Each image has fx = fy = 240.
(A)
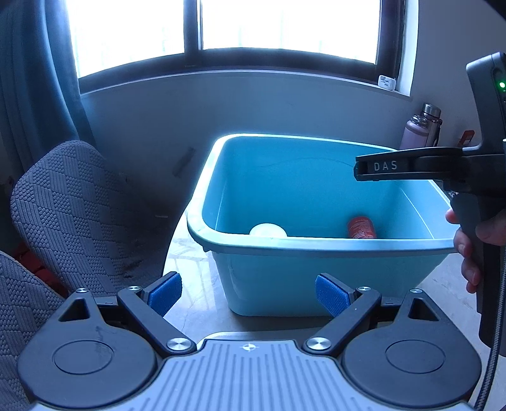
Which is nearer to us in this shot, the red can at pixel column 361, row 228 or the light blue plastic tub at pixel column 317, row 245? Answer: The light blue plastic tub
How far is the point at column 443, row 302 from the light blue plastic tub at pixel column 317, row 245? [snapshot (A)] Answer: Roughly 36.3 cm
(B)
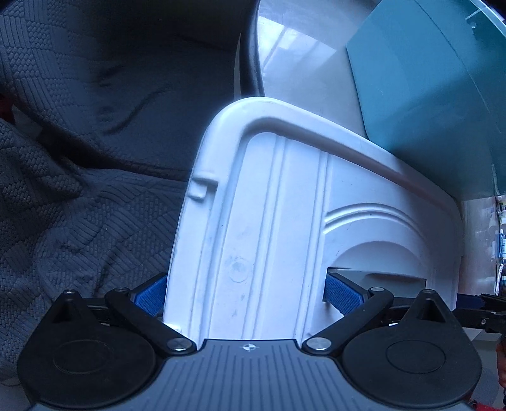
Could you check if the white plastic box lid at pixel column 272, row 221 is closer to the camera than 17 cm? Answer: Yes
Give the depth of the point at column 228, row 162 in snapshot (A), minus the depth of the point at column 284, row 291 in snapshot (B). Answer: 22.9 cm
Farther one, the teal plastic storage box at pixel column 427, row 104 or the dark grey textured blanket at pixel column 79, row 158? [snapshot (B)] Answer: The dark grey textured blanket
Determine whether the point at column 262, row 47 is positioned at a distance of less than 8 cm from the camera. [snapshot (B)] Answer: No
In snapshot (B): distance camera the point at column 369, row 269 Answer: Roughly 15.4 cm
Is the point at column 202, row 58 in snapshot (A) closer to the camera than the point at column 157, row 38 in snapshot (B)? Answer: No
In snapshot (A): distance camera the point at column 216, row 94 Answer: Roughly 67.5 cm
